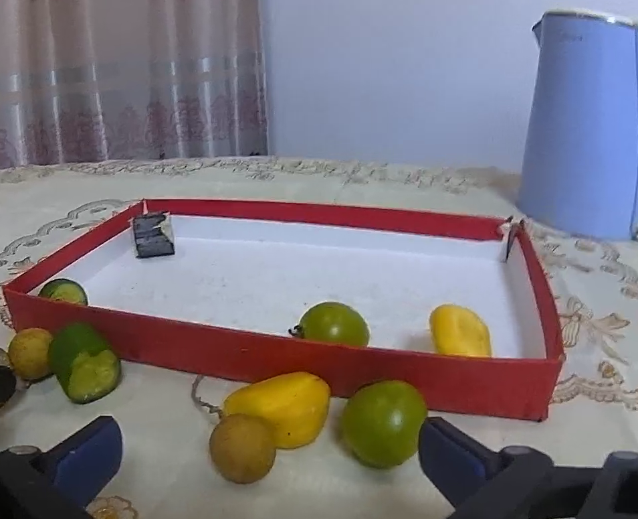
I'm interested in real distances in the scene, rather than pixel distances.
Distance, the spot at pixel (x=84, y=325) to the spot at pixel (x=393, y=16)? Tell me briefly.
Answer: 1187 millimeters
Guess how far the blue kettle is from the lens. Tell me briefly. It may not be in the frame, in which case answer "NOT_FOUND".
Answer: It's about 425 millimeters away.
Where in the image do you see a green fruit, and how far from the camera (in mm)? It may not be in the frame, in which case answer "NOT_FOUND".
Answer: (x=384, y=422), 181 millimeters
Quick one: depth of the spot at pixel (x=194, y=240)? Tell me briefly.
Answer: About 417 millimeters from the camera.
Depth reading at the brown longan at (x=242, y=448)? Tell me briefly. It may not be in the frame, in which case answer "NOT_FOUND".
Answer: Close to 173 millimeters.
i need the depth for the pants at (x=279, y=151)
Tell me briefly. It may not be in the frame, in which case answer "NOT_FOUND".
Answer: NOT_FOUND
